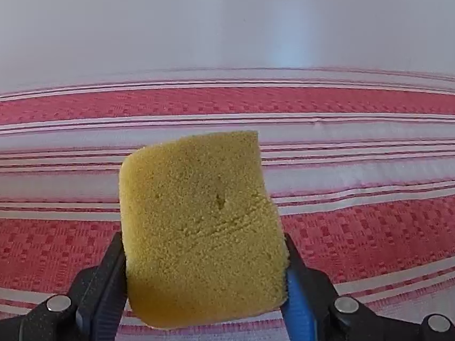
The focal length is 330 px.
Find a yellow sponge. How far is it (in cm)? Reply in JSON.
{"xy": [206, 254], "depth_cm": 9.5}
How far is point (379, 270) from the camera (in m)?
0.166
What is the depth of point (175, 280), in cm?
9.3
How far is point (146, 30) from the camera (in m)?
0.325
